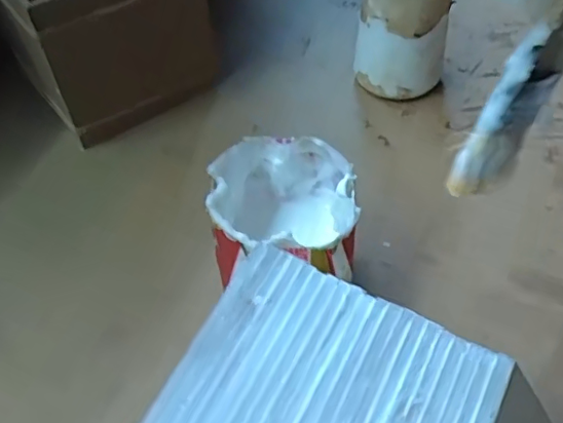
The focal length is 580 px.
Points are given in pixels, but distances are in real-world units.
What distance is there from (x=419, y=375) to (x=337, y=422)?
3.2 centimetres

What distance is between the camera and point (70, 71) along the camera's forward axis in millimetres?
349

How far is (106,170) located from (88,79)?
60 mm

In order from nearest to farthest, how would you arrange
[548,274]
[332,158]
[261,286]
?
[261,286], [332,158], [548,274]

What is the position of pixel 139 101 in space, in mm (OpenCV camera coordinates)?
(-95, -74, 385)

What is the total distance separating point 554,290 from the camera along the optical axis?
0.31 m

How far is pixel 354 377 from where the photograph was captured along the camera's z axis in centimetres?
19.5

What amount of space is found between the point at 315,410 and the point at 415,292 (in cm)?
14.7

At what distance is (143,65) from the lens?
0.37 m

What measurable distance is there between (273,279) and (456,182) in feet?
0.25

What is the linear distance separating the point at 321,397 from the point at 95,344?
0.16m

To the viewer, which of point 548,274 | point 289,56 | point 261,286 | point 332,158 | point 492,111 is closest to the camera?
point 492,111

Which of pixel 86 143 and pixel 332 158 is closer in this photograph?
pixel 332 158

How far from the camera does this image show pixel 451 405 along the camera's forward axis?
0.616ft

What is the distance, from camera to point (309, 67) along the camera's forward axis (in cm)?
44.4

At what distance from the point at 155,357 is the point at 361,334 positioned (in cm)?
13.8

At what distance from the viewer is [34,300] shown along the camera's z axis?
32.3cm

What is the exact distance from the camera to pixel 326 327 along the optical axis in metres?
0.21

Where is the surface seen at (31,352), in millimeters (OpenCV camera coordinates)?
(-130, 74, 301)

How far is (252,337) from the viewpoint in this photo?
0.674 feet

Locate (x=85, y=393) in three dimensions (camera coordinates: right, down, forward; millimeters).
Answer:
(-98, 91, 289)

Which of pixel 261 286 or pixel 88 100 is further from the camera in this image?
pixel 88 100

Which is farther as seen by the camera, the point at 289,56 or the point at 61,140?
the point at 289,56
